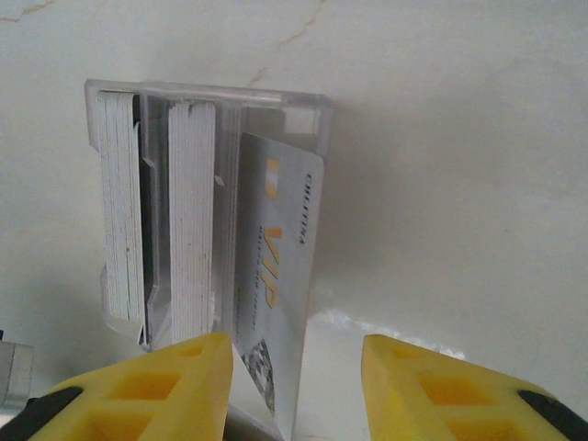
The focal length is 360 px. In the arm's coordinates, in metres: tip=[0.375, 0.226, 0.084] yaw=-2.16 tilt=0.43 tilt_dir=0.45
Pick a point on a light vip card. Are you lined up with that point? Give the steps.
Light vip card: pixel (276, 248)
Going straight down, the gripper lands at: (306, 336)
Error right in the image ≈ -0.014 m
Error up in the image ≈ 0.021 m
Image right, in the arm's axes = (cos(yaw), sin(yaw)) = (cos(-2.16), sin(-2.16)) = (-0.556, -0.831)
Image up, in the arm's axes = (-sin(yaw), cos(yaw)) = (0.831, -0.556)
Move = error right × image right + error up × image up = -0.014 × (-0.556, -0.831) + 0.021 × (0.831, -0.556) = (0.025, 0.000) m
Goal = tip + move = (0.375, 0.226) + (0.025, 0.000) = (0.400, 0.226) m
Length of the move = √(0.025² + 0.000²) = 0.025 m
Lined up (within 0.02 m)? 0.025 ≥ 0.02, so no
